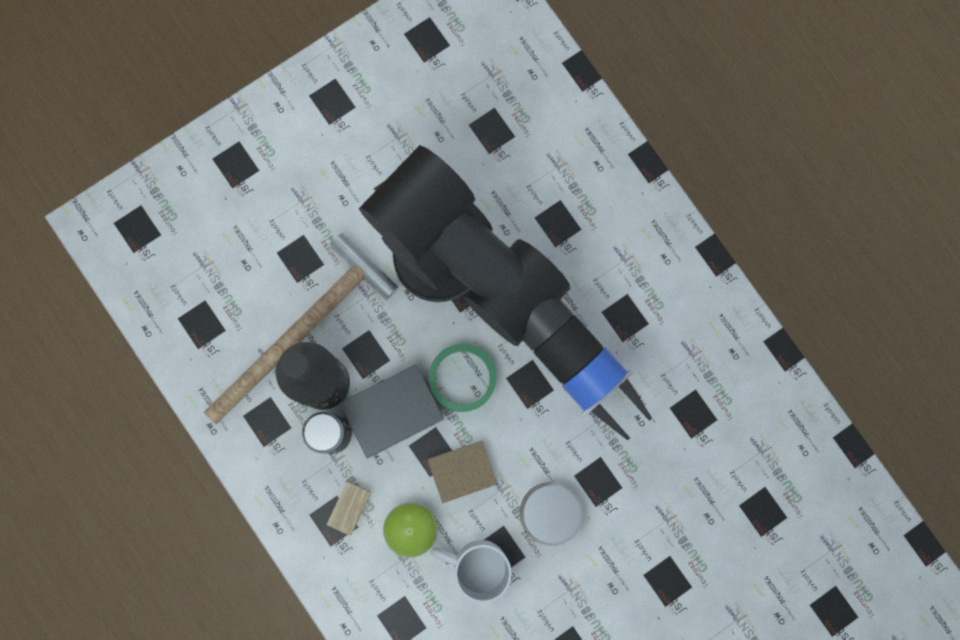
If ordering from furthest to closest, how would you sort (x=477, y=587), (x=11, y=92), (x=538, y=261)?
1. (x=11, y=92)
2. (x=477, y=587)
3. (x=538, y=261)

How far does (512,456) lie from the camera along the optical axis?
155.9 centimetres

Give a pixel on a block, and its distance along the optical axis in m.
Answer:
(349, 508), 1.517 m

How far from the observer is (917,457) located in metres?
2.518

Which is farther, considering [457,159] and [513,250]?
[457,159]

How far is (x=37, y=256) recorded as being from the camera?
98.91 inches

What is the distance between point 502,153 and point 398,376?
36.0 centimetres

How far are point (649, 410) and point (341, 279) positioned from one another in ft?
1.538

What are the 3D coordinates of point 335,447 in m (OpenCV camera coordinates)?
(-0.184, 0.162, 1.423)

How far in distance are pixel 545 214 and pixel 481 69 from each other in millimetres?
233

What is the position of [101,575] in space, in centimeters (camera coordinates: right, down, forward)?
(-82.2, 55.5, 243.1)

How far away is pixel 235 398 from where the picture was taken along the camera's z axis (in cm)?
153.3

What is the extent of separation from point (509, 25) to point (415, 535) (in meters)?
0.744

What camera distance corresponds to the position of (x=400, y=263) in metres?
1.552

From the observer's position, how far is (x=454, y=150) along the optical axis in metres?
1.610

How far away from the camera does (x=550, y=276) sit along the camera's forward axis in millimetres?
1430

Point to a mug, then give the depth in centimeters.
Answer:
(479, 570), 153.4 centimeters

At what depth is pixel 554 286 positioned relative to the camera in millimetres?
1436

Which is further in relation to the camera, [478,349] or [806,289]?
[806,289]
